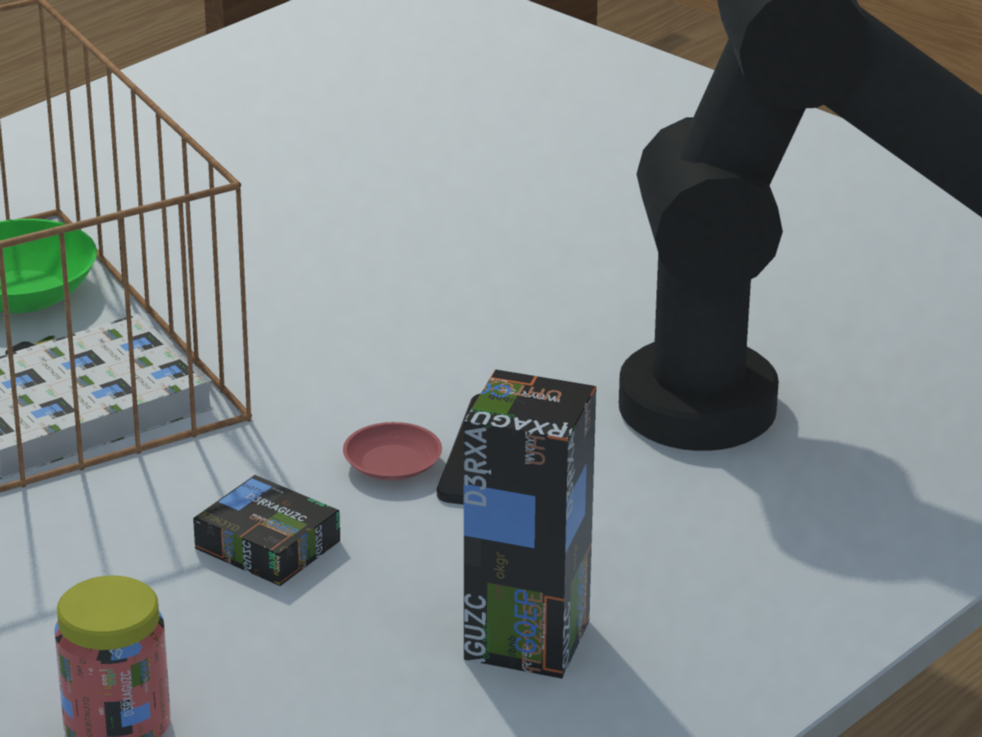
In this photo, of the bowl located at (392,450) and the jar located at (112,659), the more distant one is the bowl.
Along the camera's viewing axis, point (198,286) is 2.38 m out.
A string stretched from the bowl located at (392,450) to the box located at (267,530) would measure 0.17 m.
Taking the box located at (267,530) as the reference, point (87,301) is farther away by 0.34 m.
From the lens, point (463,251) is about 2.44 m away.
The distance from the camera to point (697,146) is 2.07 m.
